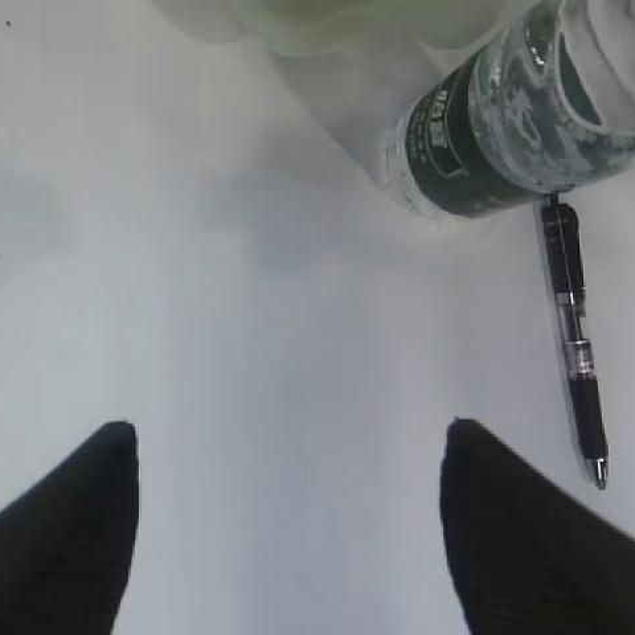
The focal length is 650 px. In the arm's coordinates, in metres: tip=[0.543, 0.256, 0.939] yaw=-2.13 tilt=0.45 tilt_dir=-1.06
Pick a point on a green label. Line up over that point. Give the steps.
Green label: at (447, 164)
Going straight down, the gripper lands at: (200, 376)
Offset right in the image ≈ 0.081 m
Offset up in the image ≈ 0.081 m
Image right, in the arm's axes = (cos(yaw), sin(yaw)) = (cos(-2.13), sin(-2.13)) = (-0.531, -0.848)
Image up, in the arm's axes = (-sin(yaw), cos(yaw)) = (0.848, -0.531)
Move = offset right * image right + offset up * image up = 0.081 * (-0.531, -0.848) + 0.081 * (0.848, -0.531) = (0.026, -0.112) m
Goal = tip + move = (0.543, 0.256) + (0.026, -0.112) = (0.569, 0.144) m
Distance to move = sqrt(0.026^2 + (-0.112)^2) = 0.115 m
Lined up to begin with (within 0.02 m)? 0.115 >= 0.02, so no
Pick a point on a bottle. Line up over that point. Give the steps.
Bottle: at (586, 86)
Going straight down, the gripper lands at: (200, 376)
Offset right in the image ≈ 0.085 m
Offset up in the image ≈ 0.088 m
Image right, in the arm's axes = (cos(yaw), sin(yaw)) = (cos(-2.13), sin(-2.13)) = (-0.531, -0.848)
Image up, in the arm's axes = (-sin(yaw), cos(yaw)) = (0.848, -0.531)
Move = offset right * image right + offset up * image up = 0.085 * (-0.531, -0.848) + 0.088 * (0.848, -0.531) = (0.029, -0.119) m
Goal = tip + move = (0.543, 0.256) + (0.029, -0.119) = (0.572, 0.137) m
Distance to move = sqrt(0.029^2 + (-0.119)^2) = 0.122 m
Lined up to begin with (within 0.02 m)? 0.122 >= 0.02, so no
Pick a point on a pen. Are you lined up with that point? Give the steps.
Pen: at (560, 221)
Going straight down, the gripper lands at: (200, 376)
Offset right in the image ≈ 0.169 m
Offset up in the image ≈ 0.071 m
Image right, in the arm's axes = (cos(yaw), sin(yaw)) = (cos(-2.13), sin(-2.13)) = (-0.531, -0.848)
Image up, in the arm's axes = (-sin(yaw), cos(yaw)) = (0.848, -0.531)
Move = offset right * image right + offset up * image up = 0.169 * (-0.531, -0.848) + 0.071 * (0.848, -0.531) = (-0.030, -0.181) m
Goal = tip + move = (0.543, 0.256) + (-0.030, -0.181) = (0.513, 0.075) m
Distance to move = sqrt((-0.030)^2 + (-0.181)^2) = 0.183 m
Lined up (within 0.02 m)? 0.183 >= 0.02, so no
